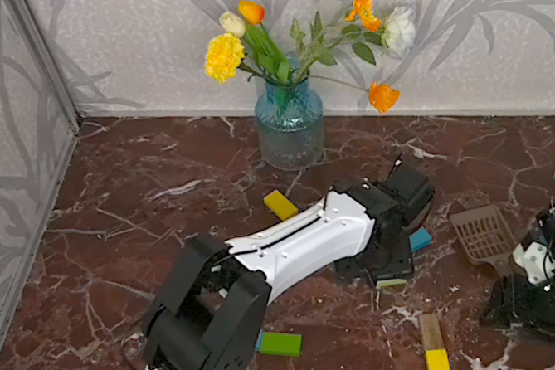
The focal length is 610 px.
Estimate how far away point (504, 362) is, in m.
0.912
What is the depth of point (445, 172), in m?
1.144
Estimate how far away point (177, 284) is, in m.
0.562
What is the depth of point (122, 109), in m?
1.274
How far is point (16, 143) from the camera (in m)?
1.081
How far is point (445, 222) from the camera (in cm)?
106.5
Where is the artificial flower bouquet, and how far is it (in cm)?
(238, 48), 92.4 cm
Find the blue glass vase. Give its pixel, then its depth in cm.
(289, 119), 105.9 cm
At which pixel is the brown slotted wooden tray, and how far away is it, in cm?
(487, 237), 105.2 cm
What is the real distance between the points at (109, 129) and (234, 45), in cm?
44.2
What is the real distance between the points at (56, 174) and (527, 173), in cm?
91.3
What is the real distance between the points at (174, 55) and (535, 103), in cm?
73.4
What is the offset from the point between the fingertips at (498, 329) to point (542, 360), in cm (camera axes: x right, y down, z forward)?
7.5, 5.5, 3.6
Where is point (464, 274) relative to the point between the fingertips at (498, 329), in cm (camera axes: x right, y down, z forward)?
-2.1, -5.6, 13.4
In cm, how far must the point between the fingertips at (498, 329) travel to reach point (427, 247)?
20.5
